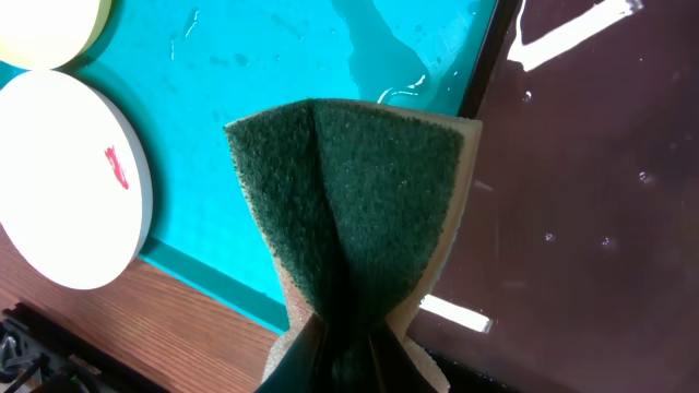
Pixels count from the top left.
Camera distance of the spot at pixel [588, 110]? It's about 172mm away.
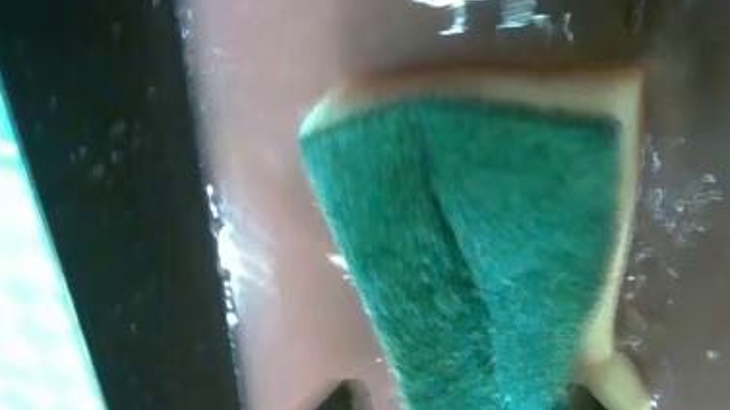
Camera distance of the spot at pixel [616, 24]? It's about 103mm away.
